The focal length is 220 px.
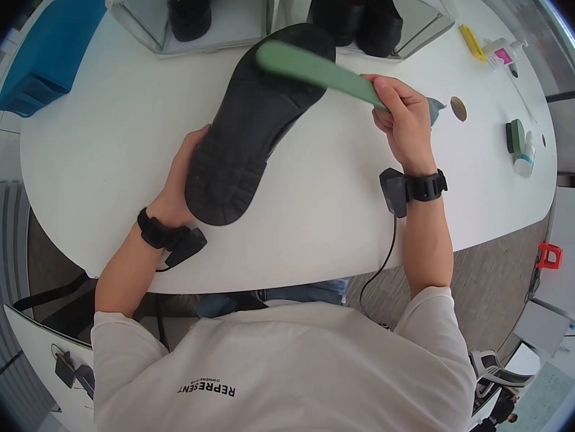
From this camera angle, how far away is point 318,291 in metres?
0.45

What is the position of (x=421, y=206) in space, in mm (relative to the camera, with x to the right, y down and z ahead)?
(192, -15, 275)

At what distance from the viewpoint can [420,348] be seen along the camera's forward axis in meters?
0.20

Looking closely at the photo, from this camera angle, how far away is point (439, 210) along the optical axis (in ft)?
0.88

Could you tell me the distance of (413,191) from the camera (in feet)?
0.87

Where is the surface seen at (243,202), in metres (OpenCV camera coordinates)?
(-0.043, -0.014, 0.216)

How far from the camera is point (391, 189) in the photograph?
271 mm

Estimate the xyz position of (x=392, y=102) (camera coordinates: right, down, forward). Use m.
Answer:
(0.116, -0.127, 0.204)

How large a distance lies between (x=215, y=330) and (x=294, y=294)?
17.6 centimetres

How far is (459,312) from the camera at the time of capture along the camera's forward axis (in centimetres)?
131.8

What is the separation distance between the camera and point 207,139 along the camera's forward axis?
0.637ft

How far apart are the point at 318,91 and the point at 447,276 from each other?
0.34m

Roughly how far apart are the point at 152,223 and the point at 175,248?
5.1 cm

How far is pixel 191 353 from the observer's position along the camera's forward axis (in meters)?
0.24

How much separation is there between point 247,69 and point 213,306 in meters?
0.40

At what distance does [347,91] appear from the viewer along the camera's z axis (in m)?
0.20

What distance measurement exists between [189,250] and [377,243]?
294 mm

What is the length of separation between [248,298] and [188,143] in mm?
295
